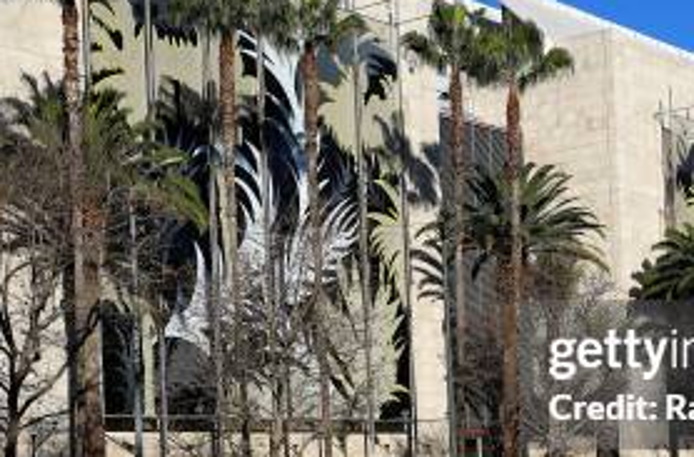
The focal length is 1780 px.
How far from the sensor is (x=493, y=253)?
69.8 m

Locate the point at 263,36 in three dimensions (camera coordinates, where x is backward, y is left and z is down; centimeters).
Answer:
(-5487, 258, -594)

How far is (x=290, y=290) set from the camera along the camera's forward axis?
56.5 metres

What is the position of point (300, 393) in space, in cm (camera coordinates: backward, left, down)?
(-5864, 152, 543)

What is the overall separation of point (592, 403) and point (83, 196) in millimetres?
31033

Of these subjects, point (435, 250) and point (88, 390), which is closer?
point (88, 390)

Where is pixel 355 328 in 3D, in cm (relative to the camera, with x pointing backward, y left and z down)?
(-6130, -30, 344)

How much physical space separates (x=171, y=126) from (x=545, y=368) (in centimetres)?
1784

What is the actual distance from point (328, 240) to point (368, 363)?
5880mm

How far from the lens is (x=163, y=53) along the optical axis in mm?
58003

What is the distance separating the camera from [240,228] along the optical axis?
196 feet

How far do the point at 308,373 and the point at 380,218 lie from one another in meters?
14.8

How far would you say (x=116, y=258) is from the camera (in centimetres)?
4620

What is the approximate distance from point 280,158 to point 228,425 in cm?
1180

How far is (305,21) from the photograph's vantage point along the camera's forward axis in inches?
2118

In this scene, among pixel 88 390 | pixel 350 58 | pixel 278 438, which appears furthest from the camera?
pixel 350 58

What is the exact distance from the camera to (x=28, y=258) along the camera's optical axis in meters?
44.4

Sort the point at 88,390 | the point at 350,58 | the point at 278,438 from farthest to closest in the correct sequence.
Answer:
the point at 350,58 > the point at 278,438 > the point at 88,390

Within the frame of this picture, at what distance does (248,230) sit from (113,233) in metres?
12.9

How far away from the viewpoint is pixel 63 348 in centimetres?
5084

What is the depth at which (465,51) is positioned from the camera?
56373mm

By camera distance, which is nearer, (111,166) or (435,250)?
(111,166)

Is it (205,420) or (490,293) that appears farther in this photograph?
(490,293)
